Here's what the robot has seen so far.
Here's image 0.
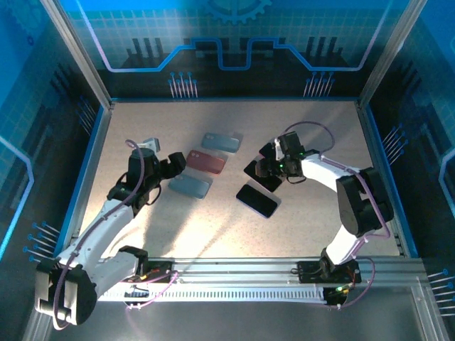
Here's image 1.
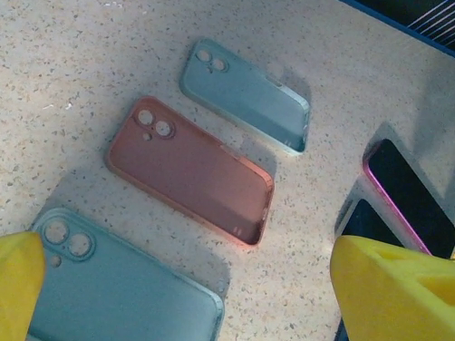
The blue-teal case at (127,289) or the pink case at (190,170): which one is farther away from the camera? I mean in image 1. the pink case
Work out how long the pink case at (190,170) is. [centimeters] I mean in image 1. 15.1 cm
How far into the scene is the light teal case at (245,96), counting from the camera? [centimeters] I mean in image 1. 36.5 cm
